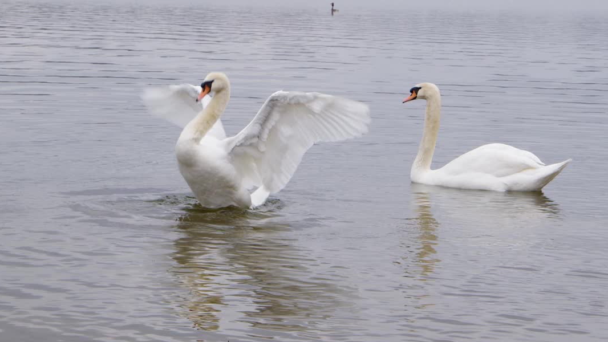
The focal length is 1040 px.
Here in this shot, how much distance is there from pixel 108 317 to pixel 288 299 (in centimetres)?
150

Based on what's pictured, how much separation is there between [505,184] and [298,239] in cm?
388

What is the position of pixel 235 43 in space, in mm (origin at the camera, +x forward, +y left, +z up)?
(35410, 2351, 4379)

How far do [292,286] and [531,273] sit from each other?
2248mm

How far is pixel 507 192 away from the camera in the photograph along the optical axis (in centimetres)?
1334

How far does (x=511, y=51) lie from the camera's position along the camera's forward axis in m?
36.5

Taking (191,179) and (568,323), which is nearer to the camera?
(568,323)

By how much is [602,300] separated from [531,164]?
4540 millimetres

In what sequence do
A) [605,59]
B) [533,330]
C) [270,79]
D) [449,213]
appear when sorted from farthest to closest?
1. [605,59]
2. [270,79]
3. [449,213]
4. [533,330]

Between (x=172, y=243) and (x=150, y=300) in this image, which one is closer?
(x=150, y=300)

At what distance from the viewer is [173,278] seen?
899cm

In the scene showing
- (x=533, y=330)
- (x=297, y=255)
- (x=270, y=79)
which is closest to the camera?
(x=533, y=330)

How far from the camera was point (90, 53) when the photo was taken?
97.3 ft

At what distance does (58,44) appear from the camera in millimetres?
32011

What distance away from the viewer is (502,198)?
1300cm

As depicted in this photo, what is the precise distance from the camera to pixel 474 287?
8.97 m

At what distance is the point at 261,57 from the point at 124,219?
1992cm

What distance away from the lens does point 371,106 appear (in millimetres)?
20542

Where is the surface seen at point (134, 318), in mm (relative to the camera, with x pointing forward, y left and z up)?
(7889, 1290, -1121)

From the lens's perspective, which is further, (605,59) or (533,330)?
(605,59)

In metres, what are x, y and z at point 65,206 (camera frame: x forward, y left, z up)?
(11.41, 2.62, -0.39)

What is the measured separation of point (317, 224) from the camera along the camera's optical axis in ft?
36.5

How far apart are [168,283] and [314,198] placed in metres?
3.86
